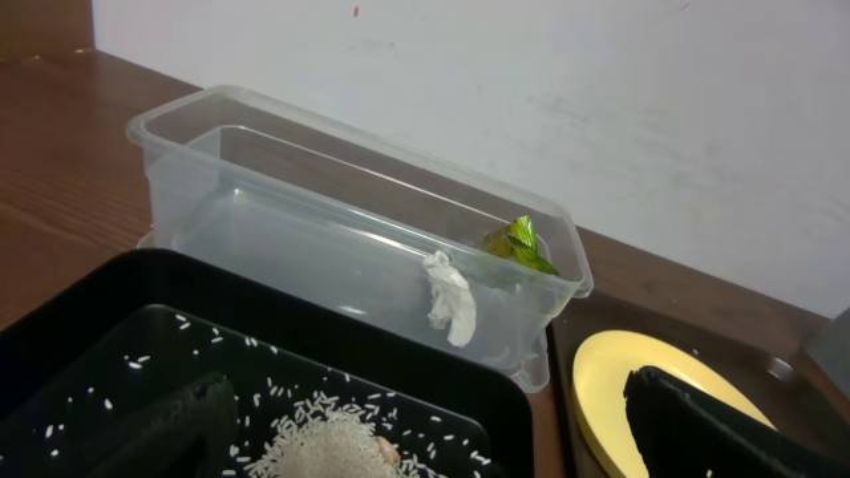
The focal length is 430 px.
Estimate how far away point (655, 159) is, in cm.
55.7
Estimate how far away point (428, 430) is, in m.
0.269
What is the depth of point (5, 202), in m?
0.315
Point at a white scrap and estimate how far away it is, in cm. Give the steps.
Position in the image: (453, 307)
Edge pixels: (433, 300), (471, 296)
Apparent size = √((471 − 433)² + (300 − 296)²) = 38 px
Actual size ≈ 2.6 cm
Depth = focal length × actual size / apparent size = 430 × 2.6 / 38 = 29.4 cm
